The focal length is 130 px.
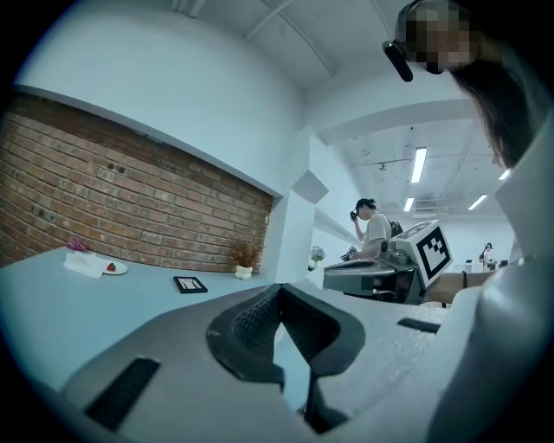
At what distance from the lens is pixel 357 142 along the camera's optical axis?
2.127 meters

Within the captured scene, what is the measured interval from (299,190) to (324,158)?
462mm

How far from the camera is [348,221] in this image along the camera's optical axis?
2.299 meters

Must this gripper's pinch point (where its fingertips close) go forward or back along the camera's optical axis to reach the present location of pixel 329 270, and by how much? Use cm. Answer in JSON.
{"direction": "forward", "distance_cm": 6.6}

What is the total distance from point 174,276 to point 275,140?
46.87 inches

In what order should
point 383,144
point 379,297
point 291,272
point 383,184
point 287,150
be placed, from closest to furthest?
point 379,297, point 291,272, point 287,150, point 383,144, point 383,184

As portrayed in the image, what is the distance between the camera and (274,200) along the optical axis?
115.3 centimetres

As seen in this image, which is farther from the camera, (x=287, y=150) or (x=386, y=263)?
(x=287, y=150)

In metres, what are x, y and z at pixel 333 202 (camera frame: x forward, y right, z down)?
(1.815, 0.809, -0.260)

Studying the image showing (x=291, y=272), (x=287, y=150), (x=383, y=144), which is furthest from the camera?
(x=383, y=144)

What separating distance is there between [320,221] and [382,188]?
2.951m

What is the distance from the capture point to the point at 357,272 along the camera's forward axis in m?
0.148

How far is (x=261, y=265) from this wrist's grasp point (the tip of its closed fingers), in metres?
0.990

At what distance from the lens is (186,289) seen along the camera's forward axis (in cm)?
41.9

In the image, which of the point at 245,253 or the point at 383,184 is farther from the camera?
the point at 383,184

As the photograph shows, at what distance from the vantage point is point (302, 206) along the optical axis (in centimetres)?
116.7

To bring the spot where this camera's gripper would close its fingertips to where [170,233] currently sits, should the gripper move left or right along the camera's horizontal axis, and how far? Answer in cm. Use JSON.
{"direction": "left", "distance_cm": 60.7}

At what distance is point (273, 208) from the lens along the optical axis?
1.137 m

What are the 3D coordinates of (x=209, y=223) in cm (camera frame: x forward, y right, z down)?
(77.6, -44.1, 1.9)

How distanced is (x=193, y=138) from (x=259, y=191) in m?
0.616

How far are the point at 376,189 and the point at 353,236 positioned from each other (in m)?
1.974

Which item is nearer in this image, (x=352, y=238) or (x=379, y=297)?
(x=379, y=297)

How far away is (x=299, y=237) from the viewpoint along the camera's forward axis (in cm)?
111.2

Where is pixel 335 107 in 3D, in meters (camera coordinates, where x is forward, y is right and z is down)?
(1.095, 0.624, -1.237)

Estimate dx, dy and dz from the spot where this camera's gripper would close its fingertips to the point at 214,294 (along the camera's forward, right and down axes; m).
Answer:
(0.360, -0.274, 0.255)

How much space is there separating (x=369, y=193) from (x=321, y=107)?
11.053 feet

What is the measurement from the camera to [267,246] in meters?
1.054
